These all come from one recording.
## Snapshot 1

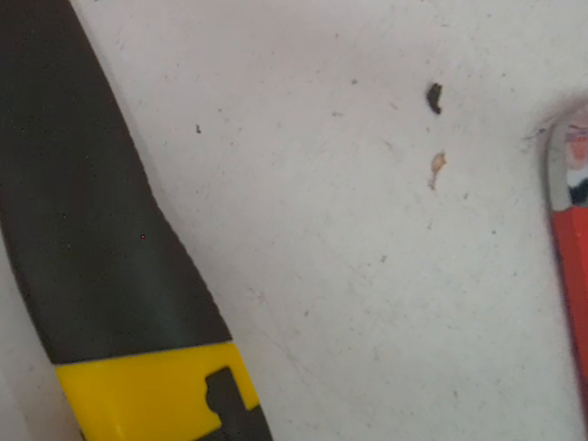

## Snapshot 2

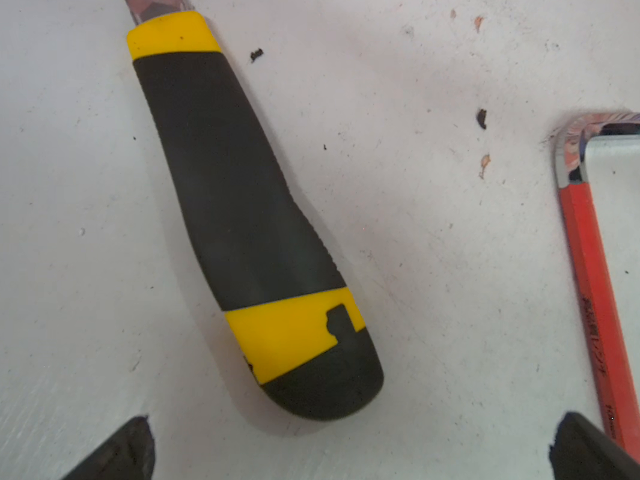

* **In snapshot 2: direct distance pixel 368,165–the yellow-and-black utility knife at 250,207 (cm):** 5.2
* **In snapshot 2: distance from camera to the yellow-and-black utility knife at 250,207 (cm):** 13.2
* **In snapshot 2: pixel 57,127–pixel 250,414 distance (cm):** 11.4
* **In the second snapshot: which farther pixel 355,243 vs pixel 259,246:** pixel 355,243
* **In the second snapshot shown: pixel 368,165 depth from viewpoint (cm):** 15.7
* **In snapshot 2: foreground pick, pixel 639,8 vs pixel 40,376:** pixel 40,376
